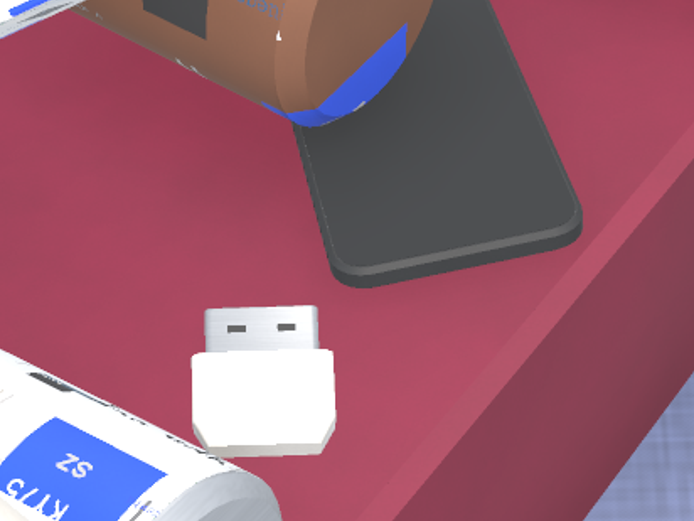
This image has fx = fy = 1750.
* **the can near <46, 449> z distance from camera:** 36 cm
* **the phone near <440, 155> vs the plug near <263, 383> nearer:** the plug
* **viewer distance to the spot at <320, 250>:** 50 cm
